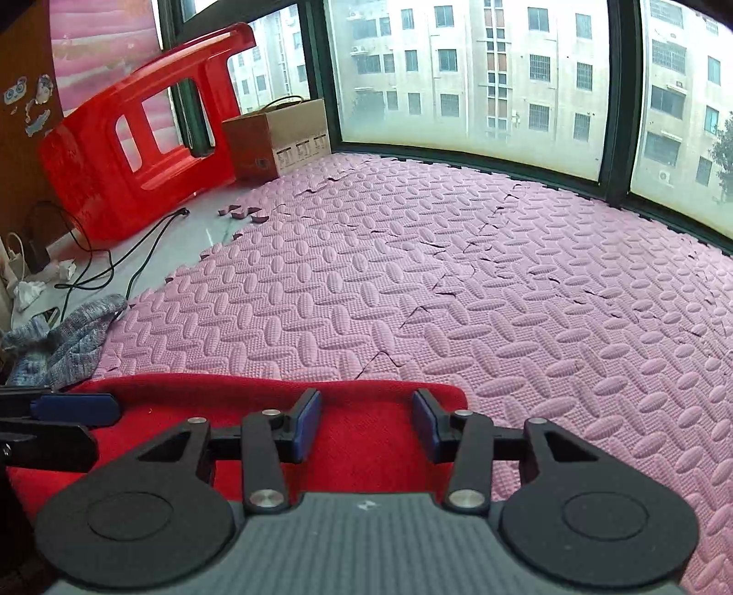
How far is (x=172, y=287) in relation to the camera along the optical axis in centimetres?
33.6

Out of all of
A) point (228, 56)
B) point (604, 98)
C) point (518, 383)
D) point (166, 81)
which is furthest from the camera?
point (228, 56)

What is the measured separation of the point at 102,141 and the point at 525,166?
736mm

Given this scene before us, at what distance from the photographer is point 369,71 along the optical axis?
57.0 cm

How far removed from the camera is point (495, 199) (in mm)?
425

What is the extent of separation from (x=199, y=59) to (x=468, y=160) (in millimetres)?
581

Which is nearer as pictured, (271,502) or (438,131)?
(271,502)

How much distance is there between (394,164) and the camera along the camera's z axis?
22.18 inches

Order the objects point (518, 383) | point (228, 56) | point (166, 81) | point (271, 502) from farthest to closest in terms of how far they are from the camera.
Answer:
point (228, 56), point (166, 81), point (518, 383), point (271, 502)

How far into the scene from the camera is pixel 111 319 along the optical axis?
0.952ft

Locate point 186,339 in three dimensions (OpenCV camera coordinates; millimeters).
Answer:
(-154, 19, 264)

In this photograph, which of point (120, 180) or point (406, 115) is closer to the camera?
point (120, 180)

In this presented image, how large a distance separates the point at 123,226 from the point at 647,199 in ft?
3.019

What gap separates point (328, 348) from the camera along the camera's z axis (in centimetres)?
24.3

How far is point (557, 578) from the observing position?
3.3 cm

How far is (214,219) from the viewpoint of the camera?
1.636 feet

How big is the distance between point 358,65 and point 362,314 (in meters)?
0.605

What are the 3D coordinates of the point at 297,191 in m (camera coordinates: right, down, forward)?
(-0.109, -0.201, 0.512)

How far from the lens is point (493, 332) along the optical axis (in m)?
0.240

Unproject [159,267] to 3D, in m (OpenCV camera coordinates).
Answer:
(-0.278, -0.068, 0.397)

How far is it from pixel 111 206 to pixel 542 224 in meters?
0.673

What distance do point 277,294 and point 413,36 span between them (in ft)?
1.829

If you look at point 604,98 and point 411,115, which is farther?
point 411,115
